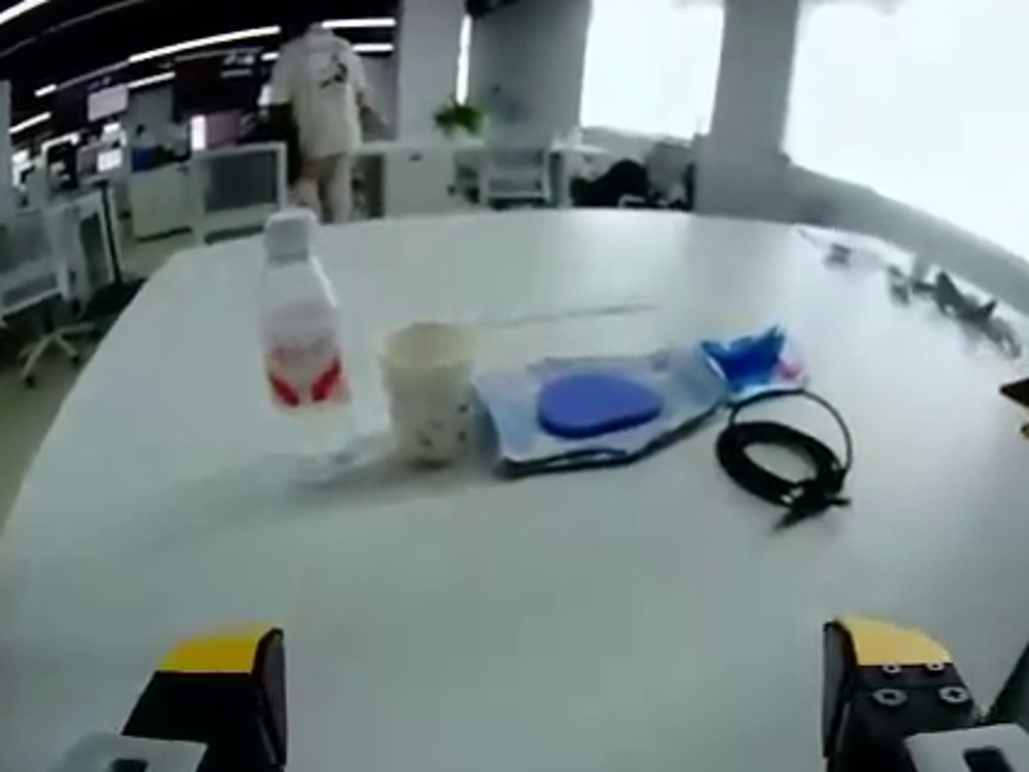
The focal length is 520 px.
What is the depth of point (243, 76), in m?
2.234
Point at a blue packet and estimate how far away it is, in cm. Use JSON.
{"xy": [751, 360], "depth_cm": 49.5}
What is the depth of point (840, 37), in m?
1.801
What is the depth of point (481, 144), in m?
2.993
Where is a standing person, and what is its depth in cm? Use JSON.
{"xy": [321, 103], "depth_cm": 201.6}
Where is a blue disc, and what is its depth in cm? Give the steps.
Location: (598, 401)
Opposite edges: (537, 404), (663, 404)
Apparent size = 663 - 537 = 126 px
Physical size ~ 10.7 cm
Distance from the camera = focal length * physical size / apparent size = 520 * 10.7 / 126 = 44.2 cm
